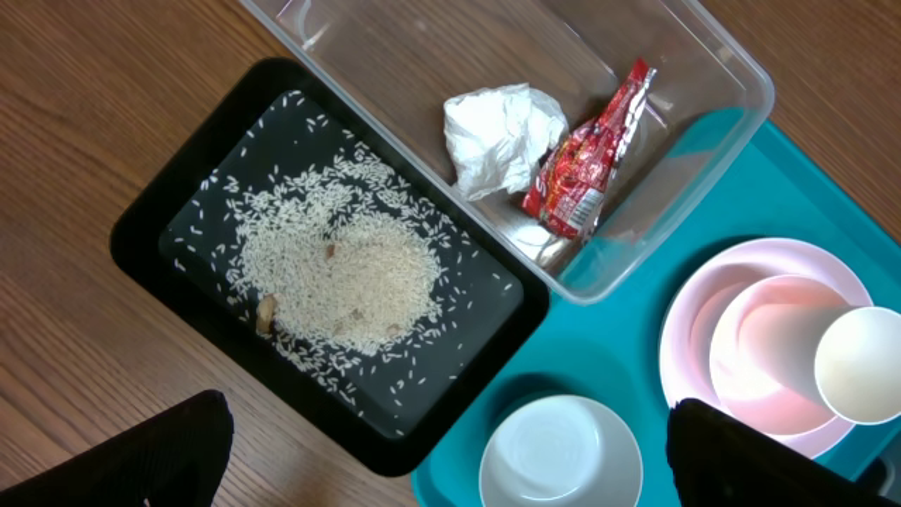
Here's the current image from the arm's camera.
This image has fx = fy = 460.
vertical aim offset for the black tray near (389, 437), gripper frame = down: 22.0 cm
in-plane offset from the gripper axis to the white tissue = right: 3.5 cm, up: 1.7 cm
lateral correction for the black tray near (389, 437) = left
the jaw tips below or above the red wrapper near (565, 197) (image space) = below
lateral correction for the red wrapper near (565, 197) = right
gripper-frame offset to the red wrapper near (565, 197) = right: 8.0 cm, down: 3.5 cm, forward: 24.2 cm
